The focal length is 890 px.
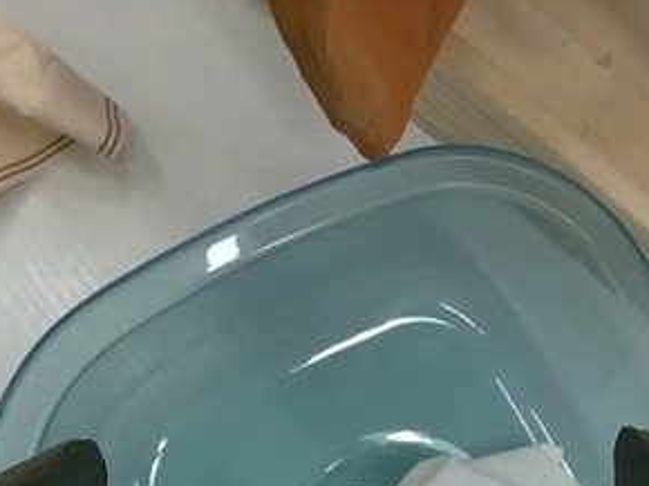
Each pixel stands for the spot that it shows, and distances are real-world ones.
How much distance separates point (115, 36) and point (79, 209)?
8.7 centimetres

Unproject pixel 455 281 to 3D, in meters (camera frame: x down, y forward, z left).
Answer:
(0.017, 0.391, -0.058)

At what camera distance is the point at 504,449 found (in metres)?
0.386

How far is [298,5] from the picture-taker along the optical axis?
23.0 centimetres

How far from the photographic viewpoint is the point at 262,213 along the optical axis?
0.311 metres

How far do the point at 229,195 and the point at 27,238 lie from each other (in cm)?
8.8

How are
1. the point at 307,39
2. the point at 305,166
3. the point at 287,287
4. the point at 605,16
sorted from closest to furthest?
the point at 307,39 → the point at 287,287 → the point at 305,166 → the point at 605,16

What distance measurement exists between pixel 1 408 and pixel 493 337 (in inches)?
8.56

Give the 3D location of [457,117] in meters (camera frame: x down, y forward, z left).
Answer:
(-0.057, 0.415, -0.062)

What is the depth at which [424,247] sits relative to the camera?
36.5 centimetres

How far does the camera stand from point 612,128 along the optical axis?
457mm

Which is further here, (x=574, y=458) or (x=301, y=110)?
(x=301, y=110)

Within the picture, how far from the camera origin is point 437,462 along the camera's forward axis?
347 mm

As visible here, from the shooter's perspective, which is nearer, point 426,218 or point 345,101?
point 345,101

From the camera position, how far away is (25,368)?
11.20 inches

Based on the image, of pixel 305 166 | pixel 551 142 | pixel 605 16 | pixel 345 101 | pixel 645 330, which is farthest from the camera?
pixel 605 16

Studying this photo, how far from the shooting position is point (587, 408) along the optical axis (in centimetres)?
39.9

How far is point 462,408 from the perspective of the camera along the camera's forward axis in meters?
0.389

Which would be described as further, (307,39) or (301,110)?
(301,110)

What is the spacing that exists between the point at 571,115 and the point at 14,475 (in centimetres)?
38.6

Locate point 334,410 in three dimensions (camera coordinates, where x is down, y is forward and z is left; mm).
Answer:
(72, 377, -5)

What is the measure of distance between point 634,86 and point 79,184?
0.286 meters

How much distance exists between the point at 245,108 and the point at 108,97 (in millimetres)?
61
